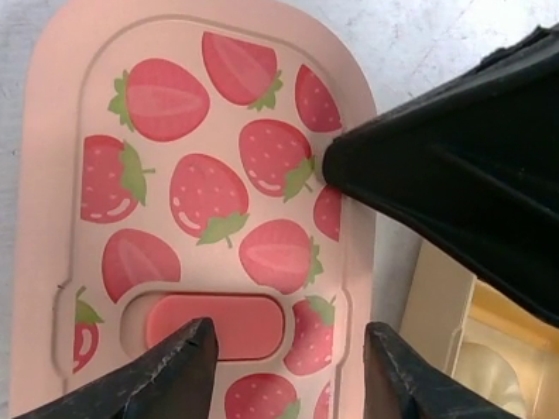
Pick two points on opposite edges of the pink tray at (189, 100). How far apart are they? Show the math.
Physical size ≈ 9.9 cm
Edge pixels: (15, 280), (369, 299)
Size in the image = √((369 − 15)² + (299 − 280)²) = 355 px
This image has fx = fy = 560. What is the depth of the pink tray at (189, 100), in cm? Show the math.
Depth = focal length × physical size ÷ size in the image = 560 × 9.9 ÷ 355 = 15.6 cm
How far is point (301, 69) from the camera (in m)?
0.162
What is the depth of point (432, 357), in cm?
21.4
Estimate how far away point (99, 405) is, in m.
0.087
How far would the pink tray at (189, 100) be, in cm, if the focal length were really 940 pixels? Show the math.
Depth = focal length × physical size ÷ size in the image = 940 × 9.9 ÷ 355 = 26.2 cm
